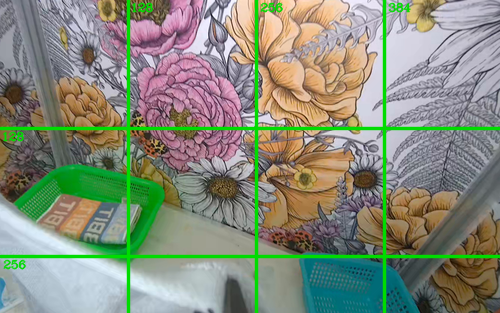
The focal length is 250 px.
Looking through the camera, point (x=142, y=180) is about 79 centimeters away.
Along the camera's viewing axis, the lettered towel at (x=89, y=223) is 68 centimeters out.
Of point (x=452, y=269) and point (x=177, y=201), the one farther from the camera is point (x=177, y=201).
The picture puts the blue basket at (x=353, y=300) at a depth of 73 centimeters.
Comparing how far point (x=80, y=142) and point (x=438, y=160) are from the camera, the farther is point (x=80, y=142).
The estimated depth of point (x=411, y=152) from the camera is 62 centimeters.
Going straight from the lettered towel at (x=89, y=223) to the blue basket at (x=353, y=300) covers 77 centimeters.
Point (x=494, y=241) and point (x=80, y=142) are 117 centimeters apart.
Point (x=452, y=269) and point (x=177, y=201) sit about 77 centimeters from each other.
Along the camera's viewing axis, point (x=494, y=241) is 57 centimeters out.
